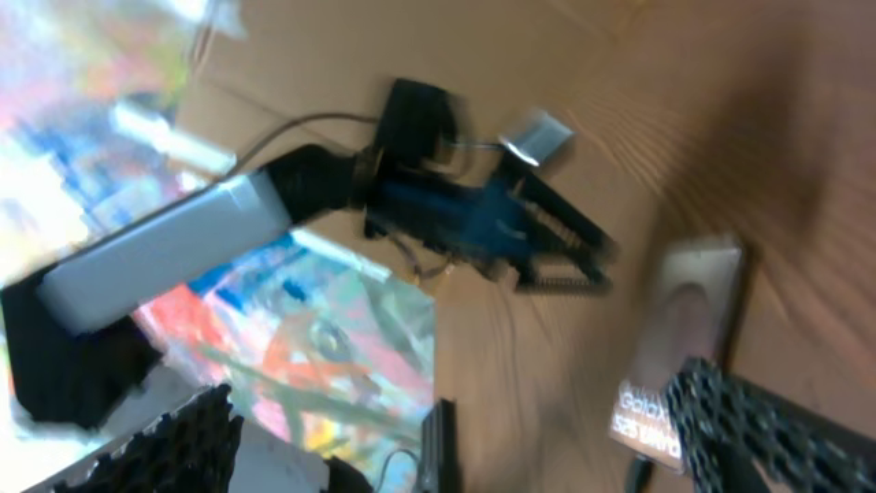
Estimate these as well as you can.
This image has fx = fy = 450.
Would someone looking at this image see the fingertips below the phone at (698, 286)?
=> Yes.
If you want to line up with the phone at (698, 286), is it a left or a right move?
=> Right.
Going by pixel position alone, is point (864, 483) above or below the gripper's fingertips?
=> Below.
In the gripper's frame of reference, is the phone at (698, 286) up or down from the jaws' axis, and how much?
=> Down: 9.6cm.
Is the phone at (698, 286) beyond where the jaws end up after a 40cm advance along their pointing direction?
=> No.
